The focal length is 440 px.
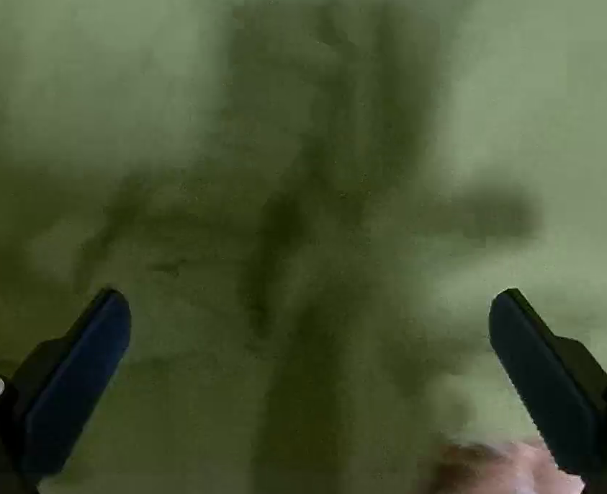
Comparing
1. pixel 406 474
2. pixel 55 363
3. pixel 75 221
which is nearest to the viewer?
pixel 55 363

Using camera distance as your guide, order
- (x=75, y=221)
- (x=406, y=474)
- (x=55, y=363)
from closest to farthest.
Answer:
(x=55, y=363) < (x=406, y=474) < (x=75, y=221)

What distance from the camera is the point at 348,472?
15.4cm

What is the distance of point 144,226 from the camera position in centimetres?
17.9

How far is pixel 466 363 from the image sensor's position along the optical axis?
158mm

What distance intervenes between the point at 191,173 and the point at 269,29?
0.082 meters

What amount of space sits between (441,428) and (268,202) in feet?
0.375

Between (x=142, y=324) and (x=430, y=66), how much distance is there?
0.537 feet

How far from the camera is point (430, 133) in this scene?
0.171 meters

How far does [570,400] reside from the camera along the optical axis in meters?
0.074

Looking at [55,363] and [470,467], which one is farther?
[470,467]

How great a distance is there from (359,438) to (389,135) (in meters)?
0.124

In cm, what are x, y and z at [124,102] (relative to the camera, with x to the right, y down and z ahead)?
(-8.5, -6.5, 19.0)

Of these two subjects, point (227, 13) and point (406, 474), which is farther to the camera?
point (227, 13)

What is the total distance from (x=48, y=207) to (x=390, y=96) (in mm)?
165

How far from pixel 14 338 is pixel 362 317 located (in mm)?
156

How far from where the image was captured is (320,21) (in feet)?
0.651

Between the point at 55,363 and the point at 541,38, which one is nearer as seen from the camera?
the point at 55,363

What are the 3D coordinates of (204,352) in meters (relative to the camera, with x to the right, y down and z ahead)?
(-0.039, 0.042, 0.169)

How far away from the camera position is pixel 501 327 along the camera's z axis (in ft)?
0.359

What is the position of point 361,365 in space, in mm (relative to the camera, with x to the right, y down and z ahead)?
(22, 46, 165)

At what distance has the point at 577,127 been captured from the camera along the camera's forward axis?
0.587ft

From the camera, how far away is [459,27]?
0.174 metres
